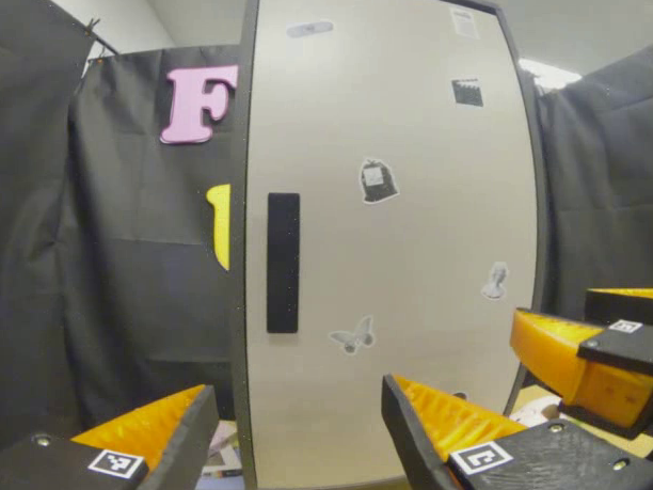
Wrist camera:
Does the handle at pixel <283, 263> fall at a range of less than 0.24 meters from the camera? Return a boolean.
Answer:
False
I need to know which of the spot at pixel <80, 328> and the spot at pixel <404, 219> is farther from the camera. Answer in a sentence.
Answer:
In this photo, of the spot at pixel <80, 328> and the spot at pixel <404, 219>, the more distant one is the spot at pixel <80, 328>.
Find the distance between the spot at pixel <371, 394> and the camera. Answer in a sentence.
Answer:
The camera's distance to the spot at pixel <371, 394> comes out to 0.400 meters.
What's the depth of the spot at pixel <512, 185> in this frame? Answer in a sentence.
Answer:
Relative to the camera, the spot at pixel <512, 185> sits at a depth of 0.407 meters.
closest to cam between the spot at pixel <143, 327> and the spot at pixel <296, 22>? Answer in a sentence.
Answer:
Of the spot at pixel <143, 327> and the spot at pixel <296, 22>, nearest the camera position is the spot at pixel <296, 22>.
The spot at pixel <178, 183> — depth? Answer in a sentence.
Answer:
From where the picture was taken, the spot at pixel <178, 183> is about 0.976 meters away.
